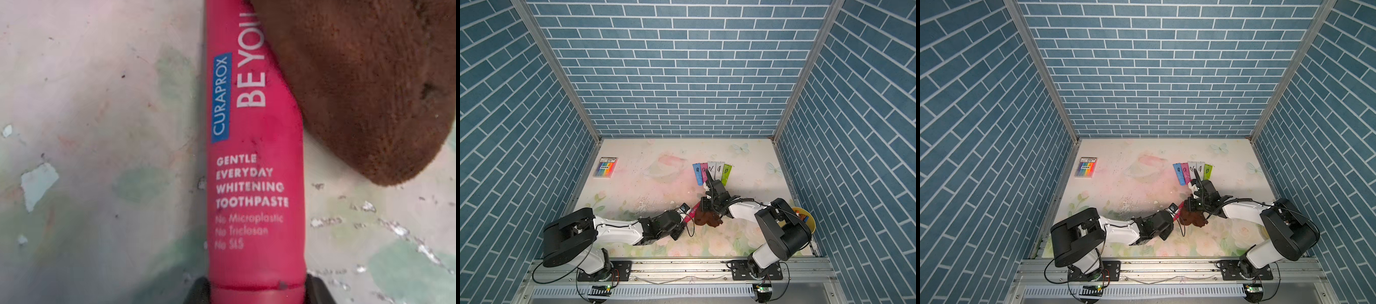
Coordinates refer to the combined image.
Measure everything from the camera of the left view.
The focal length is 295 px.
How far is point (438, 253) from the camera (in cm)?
10.3
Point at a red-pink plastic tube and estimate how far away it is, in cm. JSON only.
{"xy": [256, 150], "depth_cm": 9.3}
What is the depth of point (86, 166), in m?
0.111
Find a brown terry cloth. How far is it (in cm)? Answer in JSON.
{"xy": [393, 36], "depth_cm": 8.6}
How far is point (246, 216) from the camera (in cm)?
8.7
